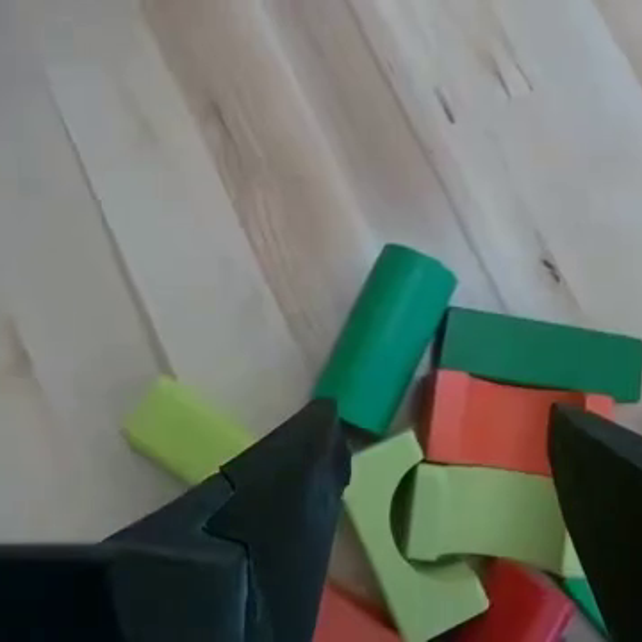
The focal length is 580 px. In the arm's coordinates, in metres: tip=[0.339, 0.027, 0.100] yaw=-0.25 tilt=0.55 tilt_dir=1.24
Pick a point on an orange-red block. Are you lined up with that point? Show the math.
Orange-red block: at (484, 425)
Going straight down, the gripper lands at: (421, 425)
Gap right in the image ≈ 0.024 m
Gap up in the image ≈ 0.000 m
Image right, in the arm's axes = (cos(yaw), sin(yaw)) = (cos(-0.25), sin(-0.25)) = (0.969, -0.247)
Image up, in the arm's axes = (-sin(yaw), cos(yaw)) = (0.247, 0.969)
Move = gap right × image right + gap up × image up = 0.024 × (0.969, -0.247) + 0.000 × (0.247, 0.969) = (0.023, -0.006) m
New position = tip + move = (0.339, 0.027) + (0.023, -0.006) = (0.362, 0.021) m
Distance to move = √(0.023² + (-0.006)²) = 0.024 m
Lined up (within 0.02 m)? 0.024 ≥ 0.02, so no
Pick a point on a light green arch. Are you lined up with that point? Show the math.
Light green arch: at (439, 507)
Going straight down, the gripper lands at: (421, 425)
Gap right in the image ≈ 0.007 m
Gap up in the image ≈ -0.026 m
Image right, in the arm's axes = (cos(yaw), sin(yaw)) = (cos(-0.25), sin(-0.25)) = (0.969, -0.247)
Image up, in the arm's axes = (-sin(yaw), cos(yaw)) = (0.247, 0.969)
Move = gap right × image right + gap up × image up = 0.007 × (0.969, -0.247) + (-0.026) × (0.247, 0.969) = (0.000, -0.027) m
New position = tip + move = (0.339, 0.027) + (0.000, -0.027) = (0.339, 0.000) m
Distance to move = √(0.000² + (-0.027)²) = 0.027 m
Lined up (within 0.02 m)? 0.027 ≥ 0.02, so no
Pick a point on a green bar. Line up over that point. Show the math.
Green bar: at (539, 352)
Going straight down, the gripper lands at: (421, 425)
Gap right in the image ≈ 0.044 m
Gap up in the image ≈ 0.026 m
Image right, in the arm's axes = (cos(yaw), sin(yaw)) = (cos(-0.25), sin(-0.25)) = (0.969, -0.247)
Image up, in the arm's axes = (-sin(yaw), cos(yaw)) = (0.247, 0.969)
Move = gap right × image right + gap up × image up = 0.044 × (0.969, -0.247) + 0.026 × (0.247, 0.969) = (0.049, 0.014) m
New position = tip + move = (0.339, 0.027) + (0.049, 0.014) = (0.388, 0.041) m
Distance to move = √(0.049² + 0.014²) = 0.051 m
Already lined up (within 0.02 m)? 0.051 ≥ 0.02, so no
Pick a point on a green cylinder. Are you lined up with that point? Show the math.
Green cylinder: at (382, 337)
Going straight down, the gripper lands at: (421, 425)
Gap right in the image ≈ -0.012 m
Gap up in the image ≈ 0.028 m
Image right, in the arm's axes = (cos(yaw), sin(yaw)) = (cos(-0.25), sin(-0.25)) = (0.969, -0.247)
Image up, in the arm's axes = (-sin(yaw), cos(yaw)) = (0.247, 0.969)
Move = gap right × image right + gap up × image up = -0.012 × (0.969, -0.247) + 0.028 × (0.247, 0.969) = (-0.005, 0.030) m
New position = tip + move = (0.339, 0.027) + (-0.005, 0.030) = (0.334, 0.057) m
Distance to move = √((-0.005)² + 0.030²) = 0.030 m
Lined up (within 0.02 m)? 0.030 ≥ 0.02, so no
